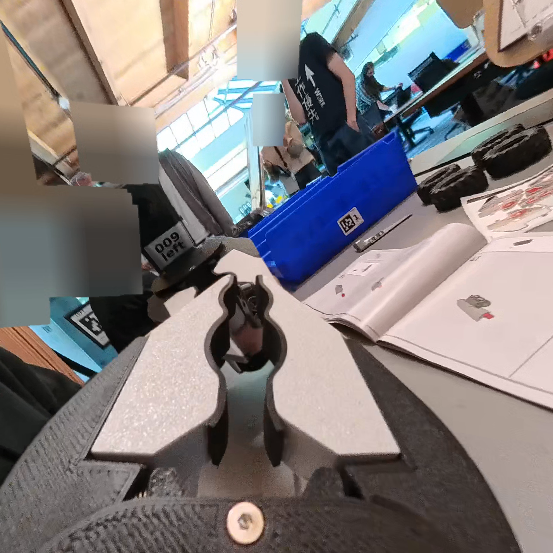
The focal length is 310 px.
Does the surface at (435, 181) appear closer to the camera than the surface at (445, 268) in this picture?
Nope
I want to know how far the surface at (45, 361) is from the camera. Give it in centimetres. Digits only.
73.8
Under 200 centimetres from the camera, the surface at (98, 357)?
Nope
